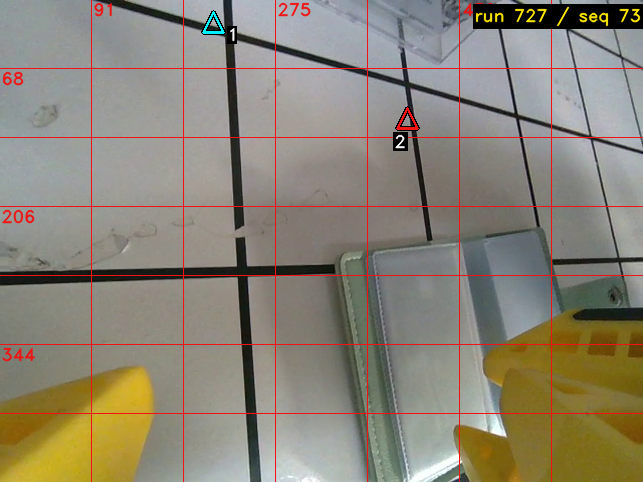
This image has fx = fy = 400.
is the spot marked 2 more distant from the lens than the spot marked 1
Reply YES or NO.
YES
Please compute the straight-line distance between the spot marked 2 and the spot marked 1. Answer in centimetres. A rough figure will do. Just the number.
11
